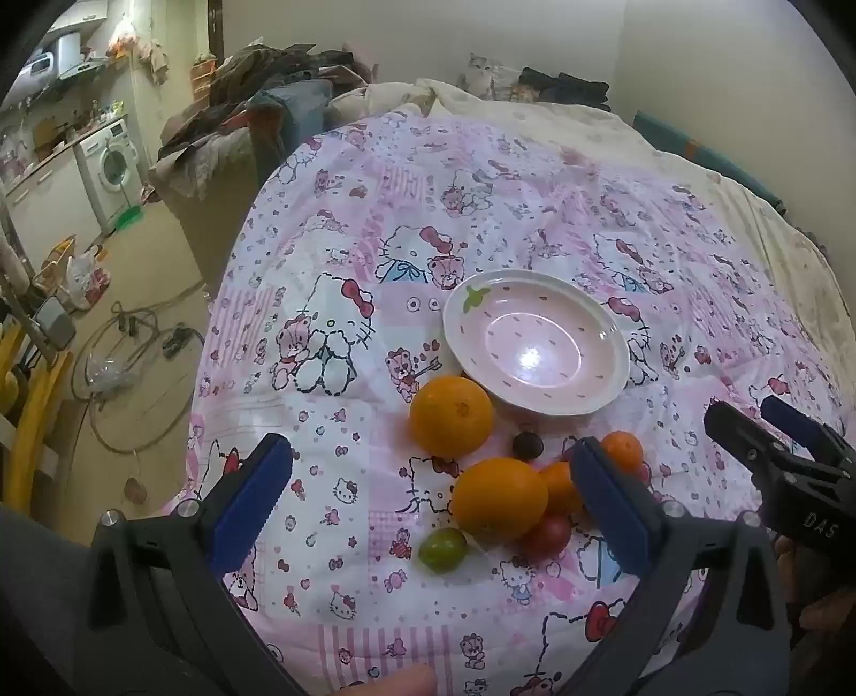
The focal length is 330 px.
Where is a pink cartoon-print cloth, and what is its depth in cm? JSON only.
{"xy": [354, 245], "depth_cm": 38.5}
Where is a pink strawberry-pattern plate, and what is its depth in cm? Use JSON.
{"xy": [527, 334], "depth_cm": 34.4}
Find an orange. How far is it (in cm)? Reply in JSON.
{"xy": [450, 419], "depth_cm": 22.3}
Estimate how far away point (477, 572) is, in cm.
18.2
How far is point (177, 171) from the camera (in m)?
0.51
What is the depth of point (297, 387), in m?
0.25
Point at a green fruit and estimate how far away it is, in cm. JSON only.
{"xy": [444, 549], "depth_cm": 17.7}
